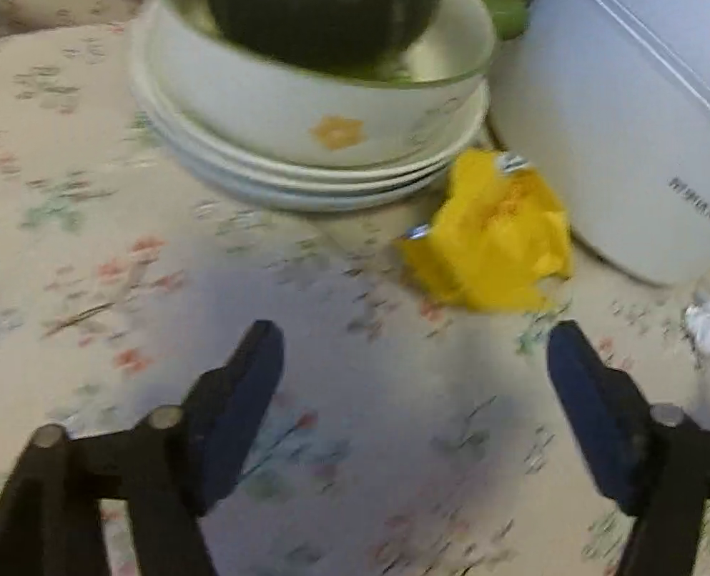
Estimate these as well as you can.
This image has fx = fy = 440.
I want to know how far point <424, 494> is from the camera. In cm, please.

It's about 14.4 cm away.

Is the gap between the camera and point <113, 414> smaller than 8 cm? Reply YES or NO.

NO

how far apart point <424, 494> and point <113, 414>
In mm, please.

It comes to 109 mm.

